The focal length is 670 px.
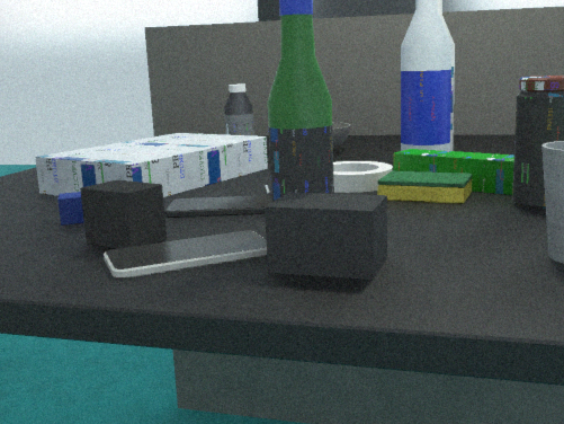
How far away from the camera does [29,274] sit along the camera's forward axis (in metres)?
0.596

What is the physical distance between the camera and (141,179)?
2.838ft

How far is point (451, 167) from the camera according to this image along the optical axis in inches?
34.20

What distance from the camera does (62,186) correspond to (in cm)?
93.4

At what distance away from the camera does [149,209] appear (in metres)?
0.665

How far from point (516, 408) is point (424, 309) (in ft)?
3.975

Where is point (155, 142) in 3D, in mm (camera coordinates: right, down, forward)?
(-198, -109, 1060)

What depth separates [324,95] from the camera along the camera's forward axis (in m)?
0.605

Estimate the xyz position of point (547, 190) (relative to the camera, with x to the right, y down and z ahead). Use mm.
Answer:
(225, -19, 559)

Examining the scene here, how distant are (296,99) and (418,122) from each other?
1.474 ft

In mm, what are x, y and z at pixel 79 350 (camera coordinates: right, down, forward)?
(-667, 454, 2220)

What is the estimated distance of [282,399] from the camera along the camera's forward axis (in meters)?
1.715

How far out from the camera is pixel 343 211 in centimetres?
53.6

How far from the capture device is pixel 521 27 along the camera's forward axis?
134.6 cm

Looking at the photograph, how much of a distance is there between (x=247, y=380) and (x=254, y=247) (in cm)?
118.8
